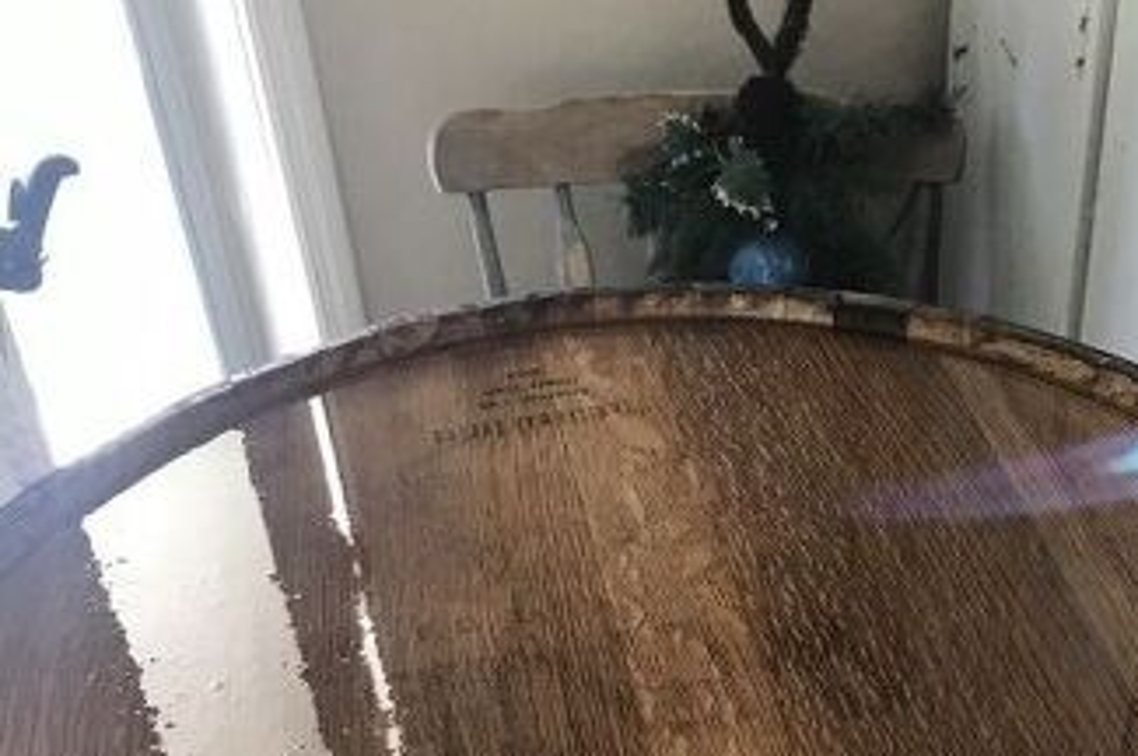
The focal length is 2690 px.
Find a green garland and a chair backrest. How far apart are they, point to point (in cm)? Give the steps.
Green garland: pixel (779, 197), depth ≈ 192.3 cm
Chair backrest: pixel (607, 155), depth ≈ 197.2 cm
Difference across the image ≈ 13.1 cm
Depth difference = 197.2 − 192.3 = 4.9 cm
Distance = √(difference across the image² + depth difference²) = √(13.1² + 4.9²) = 14.0 cm
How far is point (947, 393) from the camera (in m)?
1.419
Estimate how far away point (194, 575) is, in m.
1.347
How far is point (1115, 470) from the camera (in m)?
1.361
